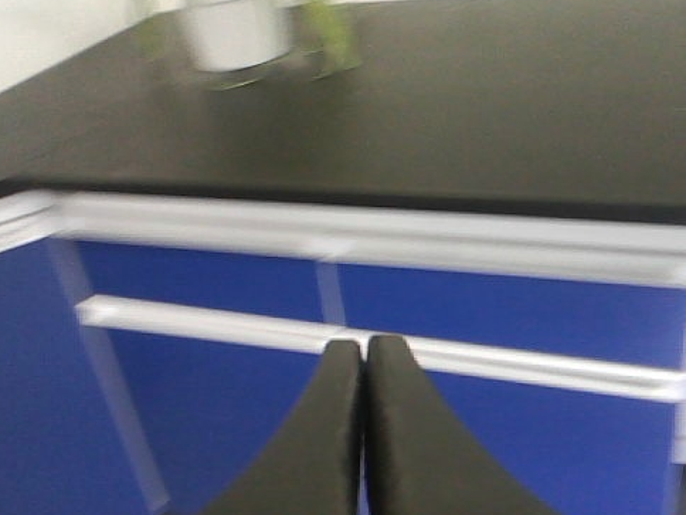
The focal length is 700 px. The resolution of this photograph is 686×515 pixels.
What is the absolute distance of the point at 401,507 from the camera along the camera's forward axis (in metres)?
0.072

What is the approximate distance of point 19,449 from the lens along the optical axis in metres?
1.072

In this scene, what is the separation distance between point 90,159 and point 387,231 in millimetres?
402

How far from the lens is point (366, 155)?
2.473 ft

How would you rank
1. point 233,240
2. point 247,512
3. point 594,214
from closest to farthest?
1. point 247,512
2. point 594,214
3. point 233,240

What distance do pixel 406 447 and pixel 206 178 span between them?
0.714m

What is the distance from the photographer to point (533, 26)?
103.8cm

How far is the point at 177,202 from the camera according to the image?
2.559ft

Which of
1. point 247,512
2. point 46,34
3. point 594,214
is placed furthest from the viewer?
point 46,34

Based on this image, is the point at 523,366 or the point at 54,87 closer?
the point at 523,366

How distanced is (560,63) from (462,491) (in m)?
0.907

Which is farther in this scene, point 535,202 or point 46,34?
point 46,34

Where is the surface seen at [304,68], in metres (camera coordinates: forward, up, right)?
(1.030, 0.283, -0.059)

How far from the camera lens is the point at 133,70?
1.148 metres

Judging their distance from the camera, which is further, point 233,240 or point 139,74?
point 139,74

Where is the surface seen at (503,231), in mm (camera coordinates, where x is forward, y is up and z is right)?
(653, 24, 152)

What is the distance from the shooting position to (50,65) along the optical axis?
126.0 centimetres

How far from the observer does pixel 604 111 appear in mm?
751

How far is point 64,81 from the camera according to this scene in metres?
1.150

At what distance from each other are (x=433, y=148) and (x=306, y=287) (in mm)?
219

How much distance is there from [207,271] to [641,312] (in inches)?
19.38

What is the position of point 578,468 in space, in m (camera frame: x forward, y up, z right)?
(0.821, -0.243, 0.273)

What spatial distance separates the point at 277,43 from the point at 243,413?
1.855ft
